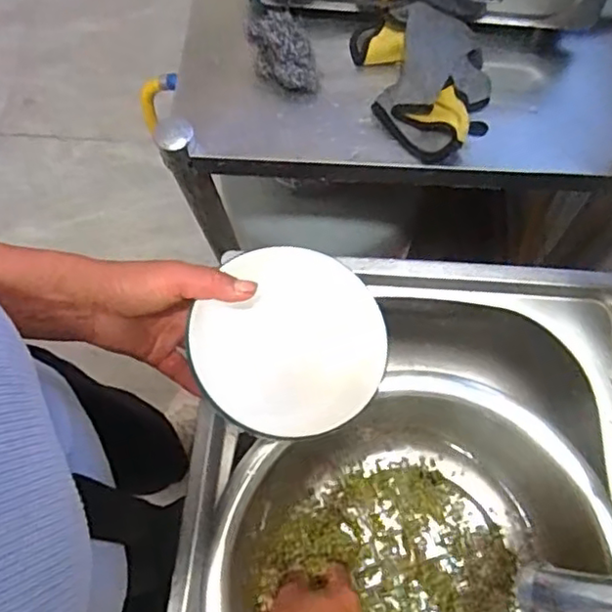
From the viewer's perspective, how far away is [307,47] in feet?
2.071

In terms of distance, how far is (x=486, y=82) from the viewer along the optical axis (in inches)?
23.92

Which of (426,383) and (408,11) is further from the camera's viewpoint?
(408,11)

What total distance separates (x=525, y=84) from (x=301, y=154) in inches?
10.07

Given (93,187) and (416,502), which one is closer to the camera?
(416,502)

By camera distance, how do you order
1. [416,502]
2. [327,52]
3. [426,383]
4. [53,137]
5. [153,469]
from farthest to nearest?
[53,137] > [153,469] > [327,52] > [416,502] > [426,383]

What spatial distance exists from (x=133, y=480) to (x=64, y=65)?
1171 mm

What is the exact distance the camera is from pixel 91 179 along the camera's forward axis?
4.977 feet

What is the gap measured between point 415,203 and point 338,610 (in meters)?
0.542

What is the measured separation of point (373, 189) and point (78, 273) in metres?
0.532

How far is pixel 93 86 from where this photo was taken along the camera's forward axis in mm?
1555

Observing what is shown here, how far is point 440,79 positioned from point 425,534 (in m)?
0.428

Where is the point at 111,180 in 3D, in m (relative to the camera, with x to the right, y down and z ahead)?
(-0.462, -0.301, 1.519)

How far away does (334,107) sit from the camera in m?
0.635

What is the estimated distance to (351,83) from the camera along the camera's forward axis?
646mm

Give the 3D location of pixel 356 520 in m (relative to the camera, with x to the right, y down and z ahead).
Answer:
(0.047, 0.199, 0.593)

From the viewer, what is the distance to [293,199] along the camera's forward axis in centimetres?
89.0

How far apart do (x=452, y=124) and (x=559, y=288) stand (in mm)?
184

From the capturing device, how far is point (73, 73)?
1.597 m

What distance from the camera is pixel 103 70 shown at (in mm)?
1606

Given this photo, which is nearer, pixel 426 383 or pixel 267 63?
pixel 426 383

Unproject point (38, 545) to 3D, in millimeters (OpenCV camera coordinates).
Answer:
(-104, 93, 255)

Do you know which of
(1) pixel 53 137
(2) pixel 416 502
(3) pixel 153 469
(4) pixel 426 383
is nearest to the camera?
(4) pixel 426 383
